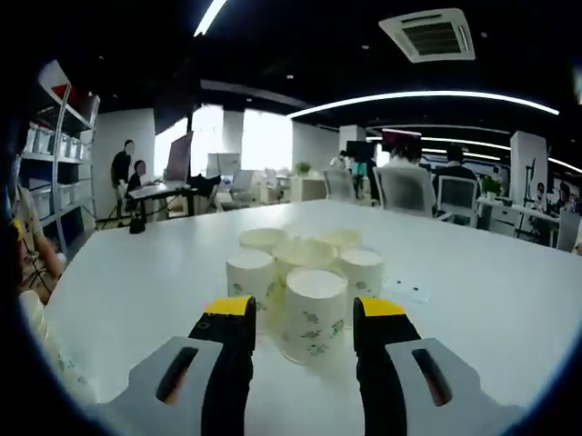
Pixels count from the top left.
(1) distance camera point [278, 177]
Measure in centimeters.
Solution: about 465.6 cm
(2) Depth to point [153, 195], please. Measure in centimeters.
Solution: about 57.7 cm
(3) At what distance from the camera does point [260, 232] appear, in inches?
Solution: about 10.9 in
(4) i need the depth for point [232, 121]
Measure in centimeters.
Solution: about 442.9 cm
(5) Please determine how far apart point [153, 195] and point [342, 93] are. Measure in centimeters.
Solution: about 428.3 cm
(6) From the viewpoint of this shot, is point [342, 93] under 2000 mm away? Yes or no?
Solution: no
